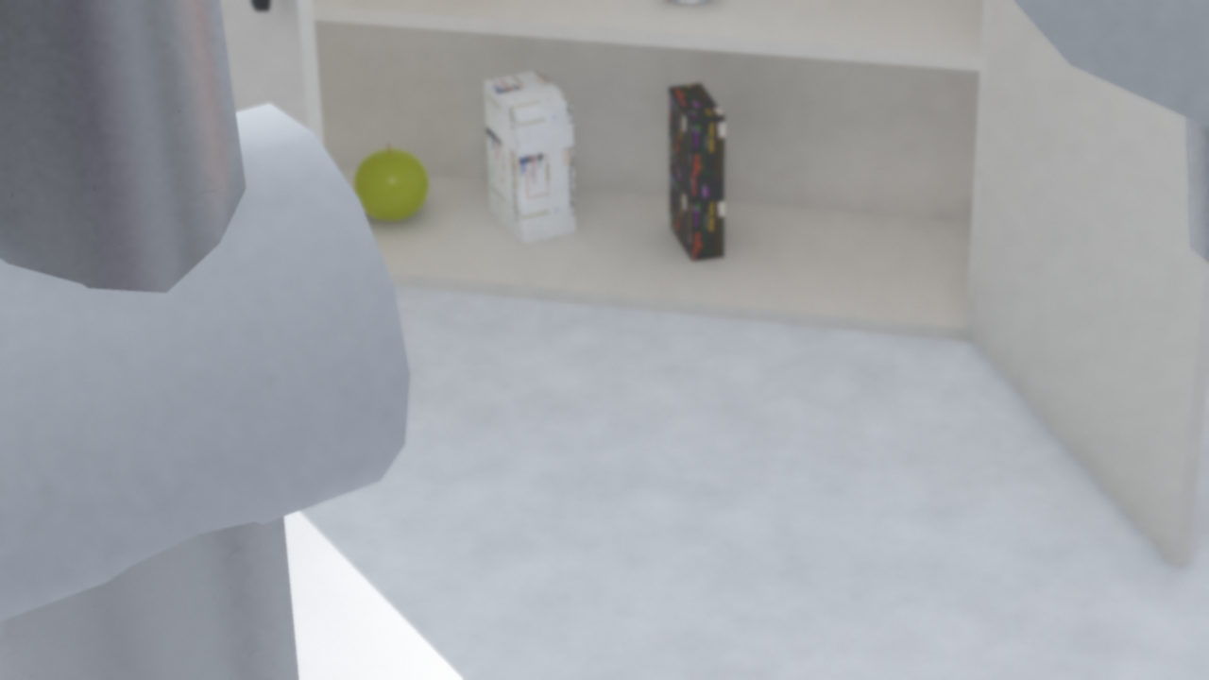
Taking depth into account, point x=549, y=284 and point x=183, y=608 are 218.0 centimetres apart.
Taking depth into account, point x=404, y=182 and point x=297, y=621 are 207.9 centimetres apart.
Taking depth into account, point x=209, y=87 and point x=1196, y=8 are 32.4 centimetres apart.
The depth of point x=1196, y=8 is 27.0 centimetres.
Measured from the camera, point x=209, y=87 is 56.0 centimetres away.
